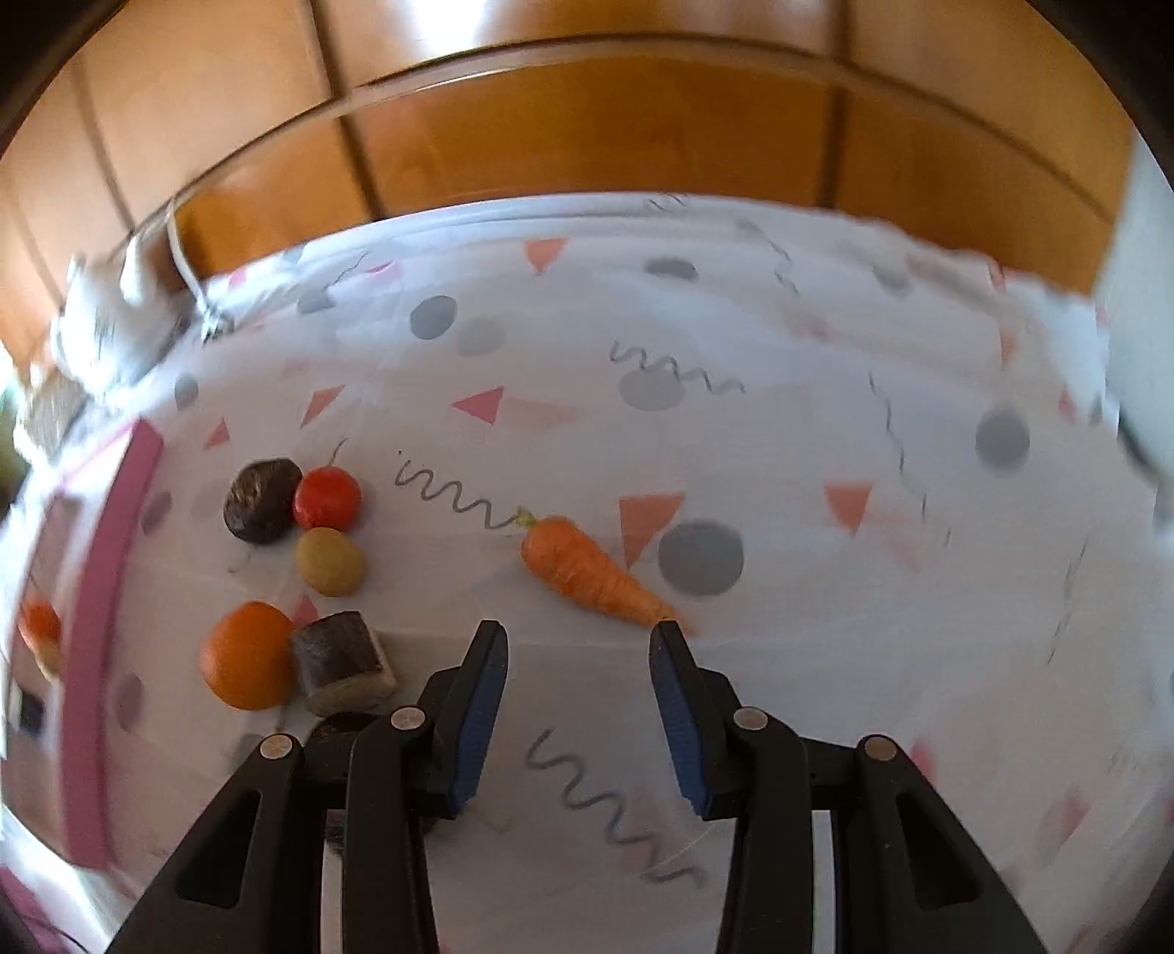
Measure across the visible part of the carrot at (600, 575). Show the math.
Real span ~ 1.8 cm
Edges: (576, 603), (613, 561)
Apparent span = sqrt((613 - 576)**2 + (603 - 561)**2) = 56 px
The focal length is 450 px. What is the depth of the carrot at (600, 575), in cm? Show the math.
Depth = focal length * real span / apparent span = 450 * 1.8 / 56 = 14.5 cm
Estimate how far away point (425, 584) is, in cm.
15.8
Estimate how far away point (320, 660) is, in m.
0.112
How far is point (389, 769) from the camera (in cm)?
6.1
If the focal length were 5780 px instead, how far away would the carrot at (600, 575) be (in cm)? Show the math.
Depth = focal length * real span / apparent span = 5780 * 1.8 / 56 = 185.8 cm
